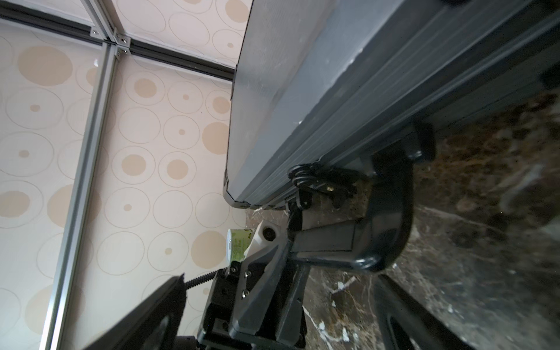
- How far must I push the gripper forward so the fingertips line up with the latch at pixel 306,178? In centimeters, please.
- Around 5.6 cm forward.
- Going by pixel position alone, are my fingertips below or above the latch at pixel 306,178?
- The fingertips appear below the latch at pixel 306,178 in the picture.
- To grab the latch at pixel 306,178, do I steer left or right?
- From what I can see, right.
